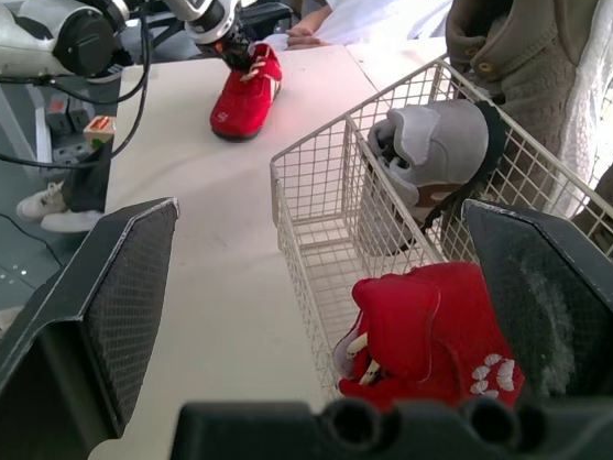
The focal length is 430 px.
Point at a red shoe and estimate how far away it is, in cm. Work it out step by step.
Position in the image: (242, 107)
Endpoints: (225, 82), (271, 104)
Span in pixels = sqrt((271 - 225)^2 + (104 - 82)^2) = 51 px
Actual span ≈ 6.9 cm
Distance = focal length * actual span / span in pixels = 430 * 6.9 / 51 = 58.2 cm
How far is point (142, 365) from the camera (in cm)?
7.7
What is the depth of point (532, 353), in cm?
7.3
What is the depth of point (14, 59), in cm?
33.7
